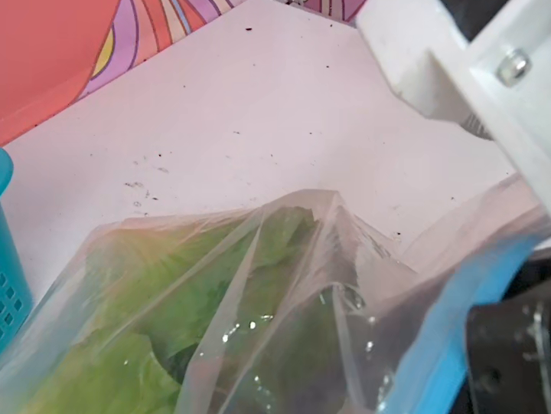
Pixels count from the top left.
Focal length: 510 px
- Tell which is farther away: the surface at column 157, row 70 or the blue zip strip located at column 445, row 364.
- The surface at column 157, row 70, it's more distant.
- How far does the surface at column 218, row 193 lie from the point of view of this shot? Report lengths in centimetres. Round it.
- That's 46cm.
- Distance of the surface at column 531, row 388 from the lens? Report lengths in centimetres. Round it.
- I'd estimate 7cm.
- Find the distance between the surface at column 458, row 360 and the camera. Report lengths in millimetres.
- The depth is 83mm.
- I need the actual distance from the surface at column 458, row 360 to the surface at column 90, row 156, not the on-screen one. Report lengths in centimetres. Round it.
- ~49cm
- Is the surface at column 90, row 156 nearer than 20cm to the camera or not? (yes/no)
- No.
